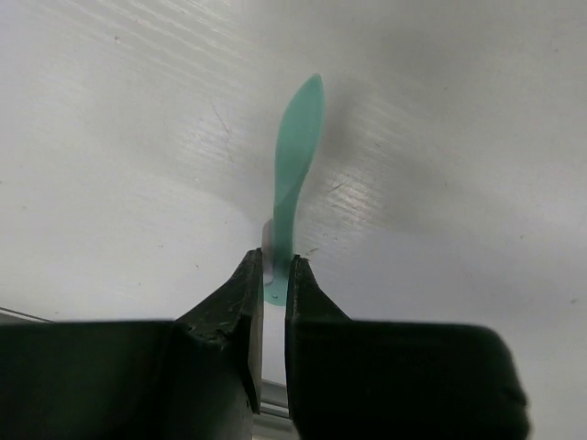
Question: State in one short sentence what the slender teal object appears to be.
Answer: It appears to be a small spatula or spreader with a rounded, blade-like end.

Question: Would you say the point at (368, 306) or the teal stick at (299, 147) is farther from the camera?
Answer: the point at (368, 306)

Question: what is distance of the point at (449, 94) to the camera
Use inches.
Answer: roughly 5.3 inches

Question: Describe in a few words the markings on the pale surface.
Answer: Fine scratches and small dark specks

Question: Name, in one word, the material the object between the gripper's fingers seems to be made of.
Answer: Plastic

